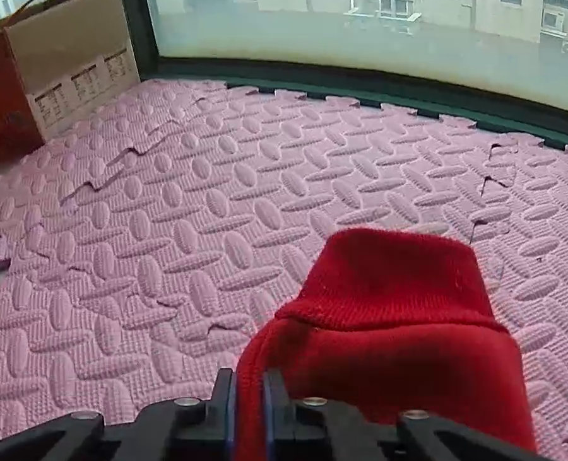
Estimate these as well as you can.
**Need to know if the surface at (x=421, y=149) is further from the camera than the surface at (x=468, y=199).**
yes

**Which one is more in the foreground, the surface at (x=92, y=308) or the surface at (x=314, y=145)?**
the surface at (x=92, y=308)

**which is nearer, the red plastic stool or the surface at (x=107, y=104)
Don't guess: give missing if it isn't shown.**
missing

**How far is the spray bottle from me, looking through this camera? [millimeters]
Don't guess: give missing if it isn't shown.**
missing

